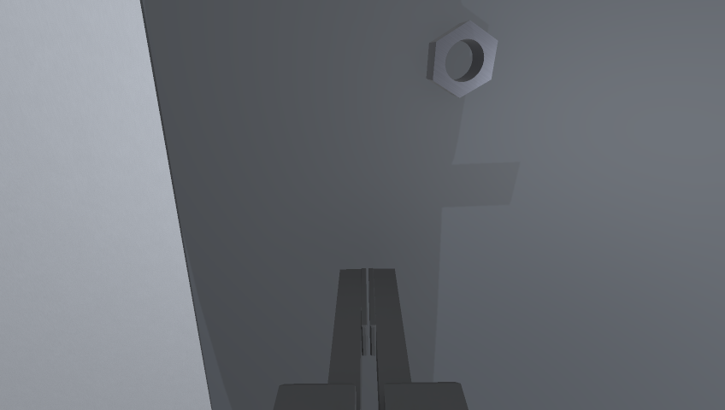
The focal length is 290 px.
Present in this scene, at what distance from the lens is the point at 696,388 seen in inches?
7.73

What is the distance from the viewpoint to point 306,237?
0.133 meters

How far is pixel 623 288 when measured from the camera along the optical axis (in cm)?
15.2

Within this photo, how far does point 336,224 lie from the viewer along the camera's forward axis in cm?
13.1

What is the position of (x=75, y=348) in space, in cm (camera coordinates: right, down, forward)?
(-152.5, 76.6, 153.5)

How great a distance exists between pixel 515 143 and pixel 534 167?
0.015 meters

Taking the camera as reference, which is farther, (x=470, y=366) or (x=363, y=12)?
(x=470, y=366)

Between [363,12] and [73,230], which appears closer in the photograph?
[363,12]

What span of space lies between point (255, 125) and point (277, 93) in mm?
15

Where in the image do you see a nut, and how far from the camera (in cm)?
[480,60], 9.5 cm

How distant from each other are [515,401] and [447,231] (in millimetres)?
154

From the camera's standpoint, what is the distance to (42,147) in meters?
1.041

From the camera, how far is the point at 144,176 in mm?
1100

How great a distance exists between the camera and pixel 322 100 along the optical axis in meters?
0.106

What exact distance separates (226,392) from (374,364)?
99 millimetres

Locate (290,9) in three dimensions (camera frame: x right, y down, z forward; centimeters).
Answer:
(-2.3, -6.3, 9.3)

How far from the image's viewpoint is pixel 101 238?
122.4 centimetres

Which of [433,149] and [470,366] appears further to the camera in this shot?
[470,366]
